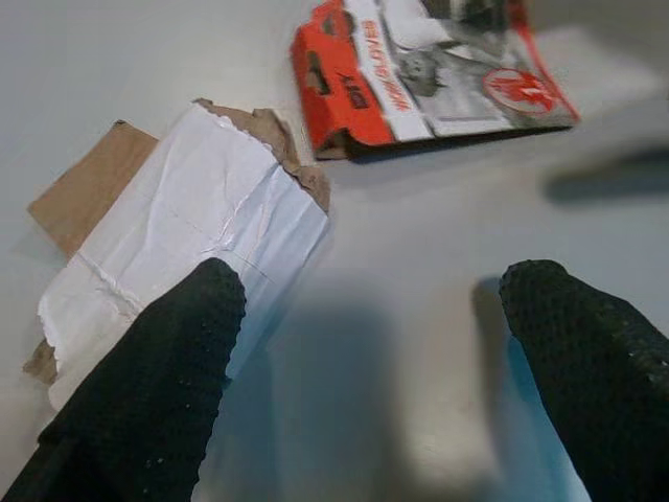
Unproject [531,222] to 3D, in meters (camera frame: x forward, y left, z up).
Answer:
(0.125, -0.058, 0.009)

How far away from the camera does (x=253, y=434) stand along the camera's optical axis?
9.8cm

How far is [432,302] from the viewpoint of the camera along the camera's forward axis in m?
0.114

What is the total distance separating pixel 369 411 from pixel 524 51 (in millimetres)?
141

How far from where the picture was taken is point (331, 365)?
10.6 centimetres

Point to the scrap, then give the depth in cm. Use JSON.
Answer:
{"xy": [178, 225], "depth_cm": 10.4}

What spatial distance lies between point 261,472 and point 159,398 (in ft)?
0.134

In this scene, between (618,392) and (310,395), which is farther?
(310,395)

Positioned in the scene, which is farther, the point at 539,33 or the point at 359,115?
the point at 539,33

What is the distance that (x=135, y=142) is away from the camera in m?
0.129

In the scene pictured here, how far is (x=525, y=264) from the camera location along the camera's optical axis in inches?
3.78

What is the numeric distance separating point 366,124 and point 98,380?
97 mm

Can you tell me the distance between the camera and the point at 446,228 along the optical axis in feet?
0.406

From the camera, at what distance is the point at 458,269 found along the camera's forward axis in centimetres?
11.8

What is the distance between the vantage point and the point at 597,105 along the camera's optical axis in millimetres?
146

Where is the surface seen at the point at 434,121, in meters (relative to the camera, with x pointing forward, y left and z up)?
(0.132, -0.030, 0.041)

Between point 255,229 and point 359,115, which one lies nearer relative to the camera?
point 255,229

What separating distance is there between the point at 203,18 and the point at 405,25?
0.259 ft
